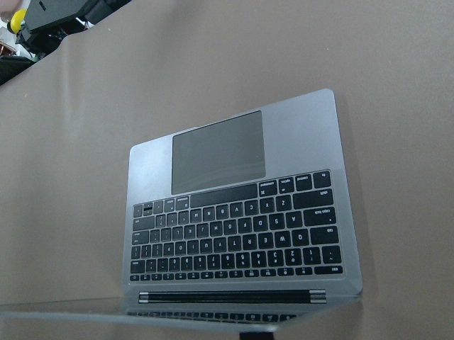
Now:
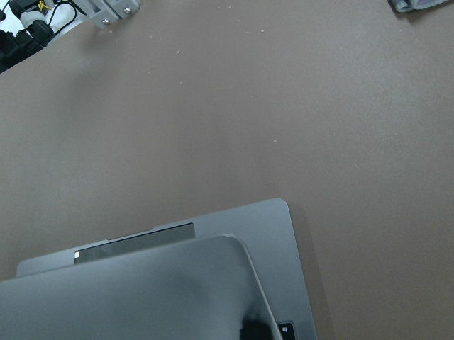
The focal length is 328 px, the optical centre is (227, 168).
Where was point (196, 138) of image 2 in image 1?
[265, 51]
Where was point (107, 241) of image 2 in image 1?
[196, 127]
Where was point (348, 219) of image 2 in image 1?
[379, 100]
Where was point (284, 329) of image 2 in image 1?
[323, 175]
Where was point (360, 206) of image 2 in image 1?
[388, 91]
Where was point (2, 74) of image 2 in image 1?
[111, 15]
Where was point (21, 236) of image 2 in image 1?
[131, 131]
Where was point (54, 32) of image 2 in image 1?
out of view
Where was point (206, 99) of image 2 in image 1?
[274, 21]
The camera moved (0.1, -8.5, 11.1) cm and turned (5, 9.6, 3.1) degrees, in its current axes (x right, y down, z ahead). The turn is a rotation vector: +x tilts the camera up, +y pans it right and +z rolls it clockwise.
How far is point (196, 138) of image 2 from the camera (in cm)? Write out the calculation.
Same point in image 1: (265, 51)
Lens distortion: small
Corrected for the turn = (265, 51) rotated by (-5, -9.6, -3.1) degrees = (204, 82)
Shift in y = 82 - 138 = -56 px
Pixels from centre = 82 - 168 = -86 px
Depth = (focal length × move down - pixels from centre × move ahead) / shift = (328 × (-8.5) - (-86) × 11.1) / (-56) = (-2788 - (-954.6)) / (-56) = -1833.4 / (-56) = 32.7 cm
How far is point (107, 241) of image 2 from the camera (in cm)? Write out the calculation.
Same point in image 1: (196, 127)
Lens distortion: small
Corrected for the turn = (196, 127) rotated by (-5, -9.6, -3.1) degrees = (138, 158)
Shift in y = 158 - 241 = -83 px
Pixels from centre = 158 - 168 = -10 px
Depth = (focal length × move down - pixels from centre × move ahead) / shift = (328 × (-8.5) - (-10) × 11.1) / (-83) = (-2788 - (-111)) / (-83) = -2677 / (-83) = 32.3 cm
